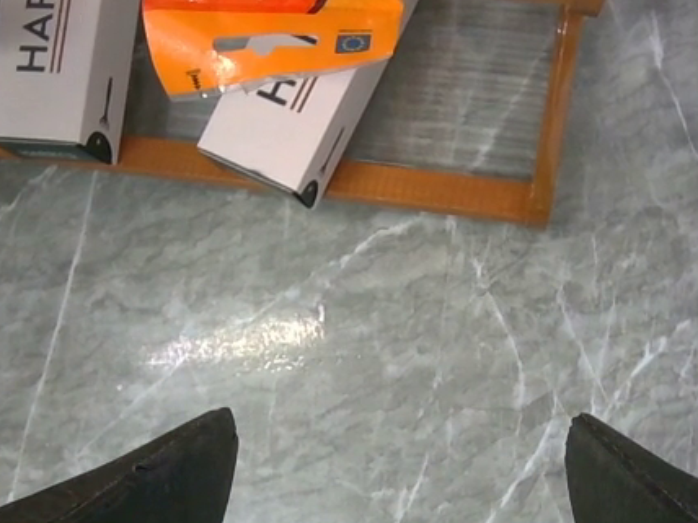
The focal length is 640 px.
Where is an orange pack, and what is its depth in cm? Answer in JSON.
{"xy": [227, 21], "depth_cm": 17.3}
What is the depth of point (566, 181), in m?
0.349
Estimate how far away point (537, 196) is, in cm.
31.3
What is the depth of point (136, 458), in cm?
11.0
